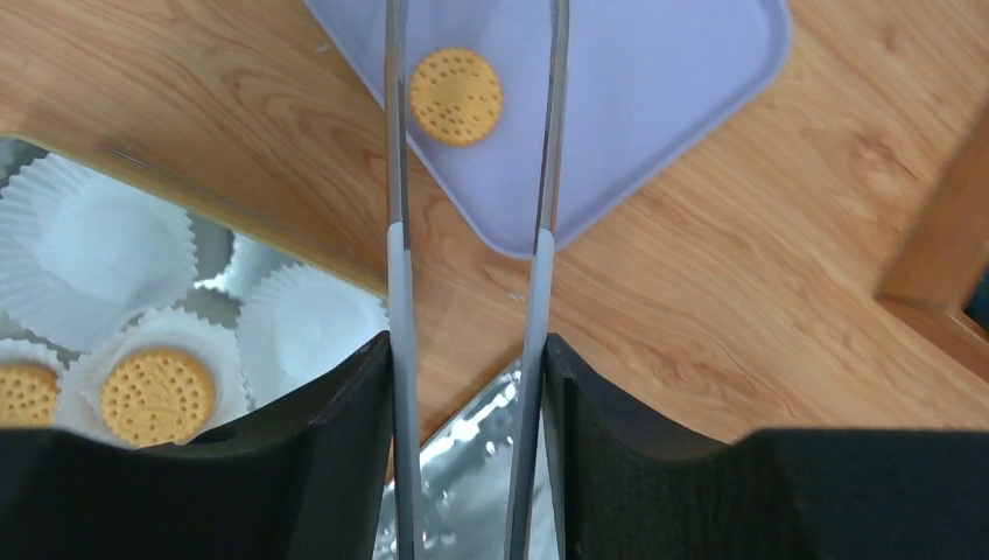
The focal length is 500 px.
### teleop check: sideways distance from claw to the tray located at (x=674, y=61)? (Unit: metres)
0.111m right

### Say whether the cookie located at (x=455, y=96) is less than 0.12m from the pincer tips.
no

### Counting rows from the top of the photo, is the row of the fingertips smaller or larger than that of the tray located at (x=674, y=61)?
larger

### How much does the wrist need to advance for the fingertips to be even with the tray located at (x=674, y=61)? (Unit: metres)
around 0.198m

